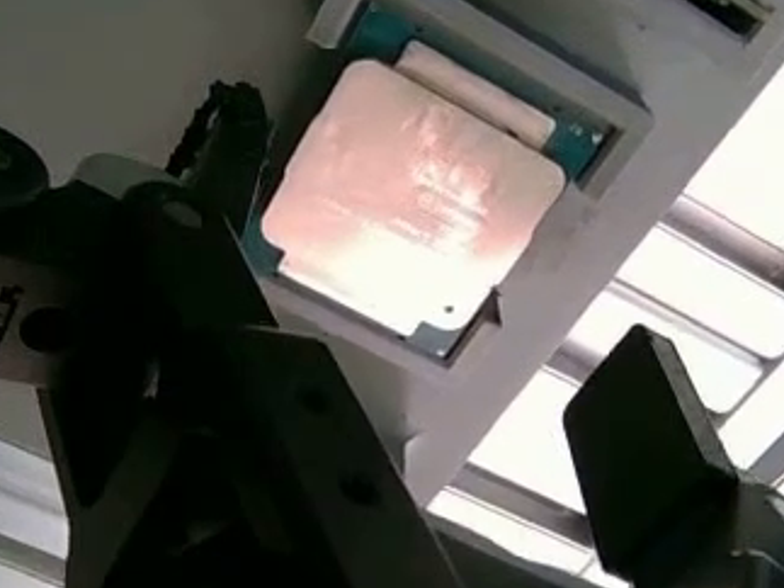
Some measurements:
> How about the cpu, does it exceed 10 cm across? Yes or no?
no
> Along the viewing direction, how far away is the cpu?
approximately 16.6 cm
